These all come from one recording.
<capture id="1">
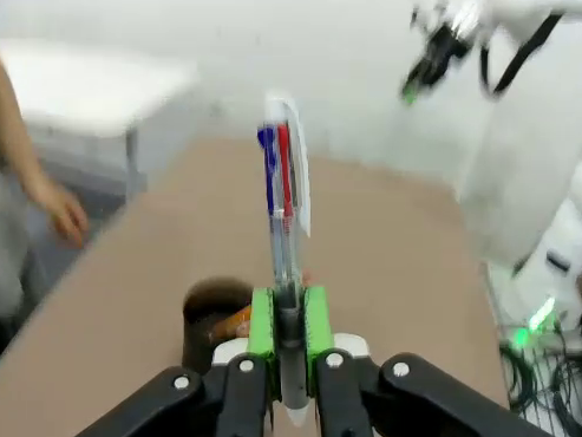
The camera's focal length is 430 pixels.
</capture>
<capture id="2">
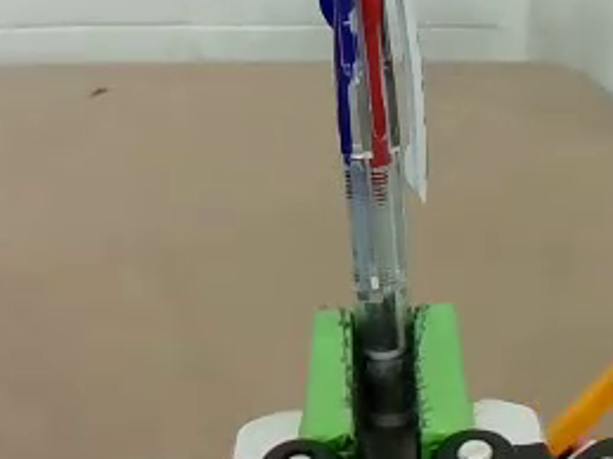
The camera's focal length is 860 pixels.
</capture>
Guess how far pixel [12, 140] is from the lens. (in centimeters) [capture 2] 56 cm
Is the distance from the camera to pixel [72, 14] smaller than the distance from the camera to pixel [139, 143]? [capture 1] yep
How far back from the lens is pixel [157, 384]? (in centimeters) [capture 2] 37 cm
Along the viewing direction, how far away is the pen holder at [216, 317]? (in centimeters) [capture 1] 42 cm
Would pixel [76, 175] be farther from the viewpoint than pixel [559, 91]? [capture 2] nope
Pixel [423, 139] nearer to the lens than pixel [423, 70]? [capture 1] nope
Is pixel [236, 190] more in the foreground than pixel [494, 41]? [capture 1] yep
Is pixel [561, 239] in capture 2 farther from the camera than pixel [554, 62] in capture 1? nope
